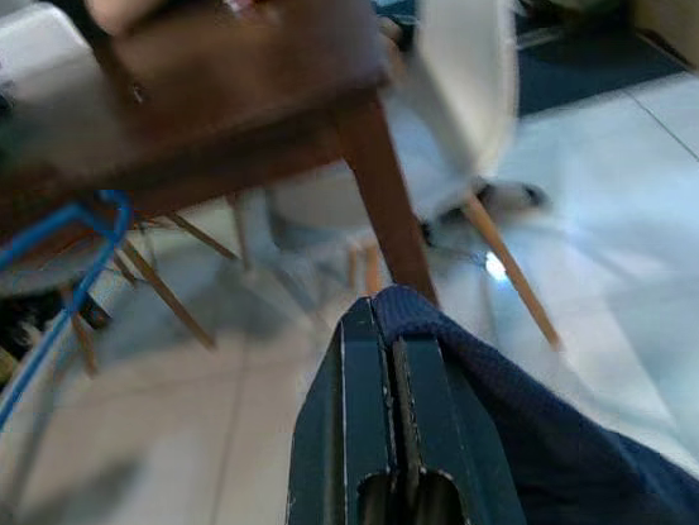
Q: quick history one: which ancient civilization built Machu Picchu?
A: The Inca
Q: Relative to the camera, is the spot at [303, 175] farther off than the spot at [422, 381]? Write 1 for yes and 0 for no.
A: 1
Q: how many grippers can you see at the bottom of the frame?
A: There is one gripper.
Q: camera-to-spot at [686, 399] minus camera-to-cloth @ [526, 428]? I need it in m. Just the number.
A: 0.732
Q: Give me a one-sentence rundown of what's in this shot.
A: A dark gripper holds a navy cloth above a pale tiled floor, with a brown wooden table and white chairs with wooden legs blurred behind it.
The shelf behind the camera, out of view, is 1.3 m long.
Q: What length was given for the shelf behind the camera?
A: The shelf's length was given as 1.3 m.
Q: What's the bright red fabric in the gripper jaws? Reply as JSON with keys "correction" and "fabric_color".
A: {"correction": "the fabric in the jaws is not red", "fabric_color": "navy blue"}
